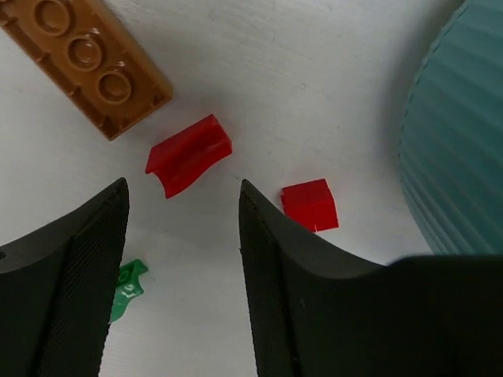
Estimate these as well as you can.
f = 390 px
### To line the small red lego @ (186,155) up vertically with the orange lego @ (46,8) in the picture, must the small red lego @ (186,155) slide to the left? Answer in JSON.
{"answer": "yes"}

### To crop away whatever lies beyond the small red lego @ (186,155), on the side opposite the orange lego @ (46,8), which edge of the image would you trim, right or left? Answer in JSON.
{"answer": "right"}

